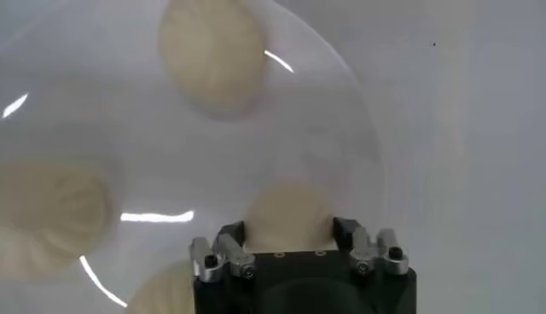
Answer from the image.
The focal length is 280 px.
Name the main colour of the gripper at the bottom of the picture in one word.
Black
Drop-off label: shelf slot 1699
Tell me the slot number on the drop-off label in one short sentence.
The drop-off label gives slot 1699.
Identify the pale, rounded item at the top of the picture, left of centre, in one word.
Bun
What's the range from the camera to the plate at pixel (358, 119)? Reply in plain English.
Depth: 24.7 cm.
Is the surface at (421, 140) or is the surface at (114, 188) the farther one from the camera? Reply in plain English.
I'd go with the surface at (421, 140).
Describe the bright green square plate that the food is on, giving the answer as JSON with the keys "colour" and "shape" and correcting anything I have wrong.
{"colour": "whitish, not bright green", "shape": "round, not square"}
